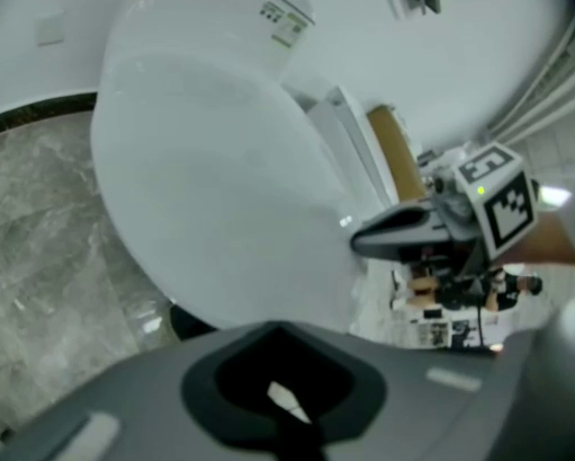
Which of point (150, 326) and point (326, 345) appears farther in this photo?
point (150, 326)

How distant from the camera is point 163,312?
1.388 feet

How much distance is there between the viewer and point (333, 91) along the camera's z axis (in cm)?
66.5

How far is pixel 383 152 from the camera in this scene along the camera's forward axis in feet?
3.908

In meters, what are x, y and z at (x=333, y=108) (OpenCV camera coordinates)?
(0.220, -0.570, 0.695)

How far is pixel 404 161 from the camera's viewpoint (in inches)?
43.54

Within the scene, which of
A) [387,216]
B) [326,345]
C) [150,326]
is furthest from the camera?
[150,326]

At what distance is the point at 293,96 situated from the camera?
82.5 cm

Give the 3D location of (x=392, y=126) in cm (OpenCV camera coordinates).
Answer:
(80.6, -79.8, 109.1)

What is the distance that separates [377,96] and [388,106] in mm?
170

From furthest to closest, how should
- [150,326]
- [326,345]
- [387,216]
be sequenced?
[150,326] > [387,216] > [326,345]

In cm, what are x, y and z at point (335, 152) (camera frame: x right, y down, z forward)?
(23.1, -37.0, 76.1)

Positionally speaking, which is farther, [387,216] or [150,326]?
[150,326]

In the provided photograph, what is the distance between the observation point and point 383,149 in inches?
46.67

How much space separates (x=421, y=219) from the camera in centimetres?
16.9

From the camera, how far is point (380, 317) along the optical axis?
148.4 cm

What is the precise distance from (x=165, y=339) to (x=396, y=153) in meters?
1.697

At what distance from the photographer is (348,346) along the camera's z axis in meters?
0.068

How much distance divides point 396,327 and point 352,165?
2176 millimetres

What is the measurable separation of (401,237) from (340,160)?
2.316ft

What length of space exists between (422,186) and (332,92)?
3.061 feet

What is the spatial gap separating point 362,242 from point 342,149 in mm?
699
